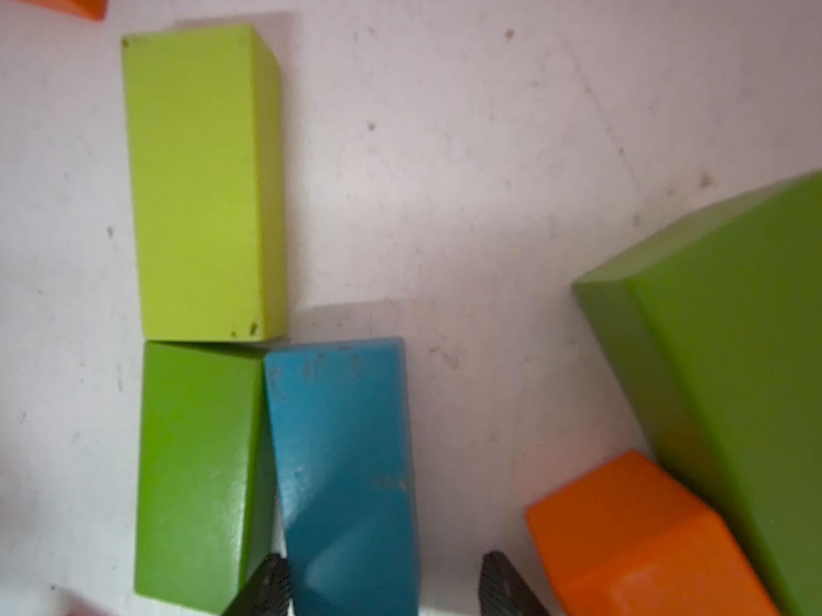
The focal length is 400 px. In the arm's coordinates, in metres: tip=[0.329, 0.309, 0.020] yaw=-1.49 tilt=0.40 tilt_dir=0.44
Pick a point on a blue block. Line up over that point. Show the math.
Blue block: at (343, 479)
Where the gripper would land: (391, 575)
Gap right in the image ~ -0.009 m
Gap up in the image ~ 0.024 m
Image right, in the arm's axes = (cos(yaw), sin(yaw)) = (cos(-1.49), sin(-1.49)) = (0.081, -0.997)
Image up, in the arm's axes = (-sin(yaw), cos(yaw)) = (0.997, 0.081)
Move = gap right * image right + gap up * image up = -0.009 * (0.081, -0.997) + 0.024 * (0.997, 0.081) = (0.023, 0.011) m
Goal = tip + move = (0.329, 0.309) + (0.023, 0.011) = (0.352, 0.320) m
Length of the move = sqrt(0.023**2 + 0.011**2) = 0.025 m
Already lined up (within 0.02 m)? 0.025 >= 0.02, so no
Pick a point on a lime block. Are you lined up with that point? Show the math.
Lime block: at (207, 183)
Where the gripper would land: (391, 575)
Gap right in the image ~ -0.037 m
Gap up in the image ~ 0.083 m
Image right, in the arm's axes = (cos(yaw), sin(yaw)) = (cos(-1.49), sin(-1.49)) = (0.081, -0.997)
Image up, in the arm's axes = (-sin(yaw), cos(yaw)) = (0.997, 0.081)
Move = gap right * image right + gap up * image up = -0.037 * (0.081, -0.997) + 0.083 * (0.997, 0.081) = (0.080, 0.044) m
Goal = tip + move = (0.329, 0.309) + (0.080, 0.044) = (0.409, 0.353) m
Length of the move = sqrt(0.080**2 + 0.044**2) = 0.091 m
Lined up (within 0.02 m)? 0.091 >= 0.02, so no
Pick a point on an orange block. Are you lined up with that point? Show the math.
Orange block: at (659, 579)
Where the gripper would land: (391, 575)
Gap right in the image ~ 0.048 m
Gap up in the image ~ 0.018 m
Image right, in the arm's axes = (cos(yaw), sin(yaw)) = (cos(-1.49), sin(-1.49)) = (0.081, -0.997)
Image up, in the arm's axes = (-sin(yaw), cos(yaw)) = (0.997, 0.081)
Move = gap right * image right + gap up * image up = 0.048 * (0.081, -0.997) + 0.018 * (0.997, 0.081) = (0.022, -0.046) m
Goal = tip + move = (0.329, 0.309) + (0.022, -0.046) = (0.351, 0.263) m
Length of the move = sqrt(0.022**2 + (-0.046)**2) = 0.051 m
Lined up (within 0.02 m)? 0.051 >= 0.02, so no
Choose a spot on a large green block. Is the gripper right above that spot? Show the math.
Large green block: at (800, 393)
Where the gripper would land: (391, 575)
Gap right in the image ~ 0.065 m
Gap up in the image ~ 0.048 m
Image right, in the arm's axes = (cos(yaw), sin(yaw)) = (cos(-1.49), sin(-1.49)) = (0.081, -0.997)
Image up, in the arm's axes = (-sin(yaw), cos(yaw)) = (0.997, 0.081)
Move = gap right * image right + gap up * image up = 0.065 * (0.081, -0.997) + 0.048 * (0.997, 0.081) = (0.053, -0.061) m
Goal = tip + move = (0.329, 0.309) + (0.053, -0.061) = (0.382, 0.248) m
Length of the move = sqrt(0.053**2 + (-0.061)**2) = 0.081 m
Lined up (within 0.02 m)? 0.081 >= 0.02, so no
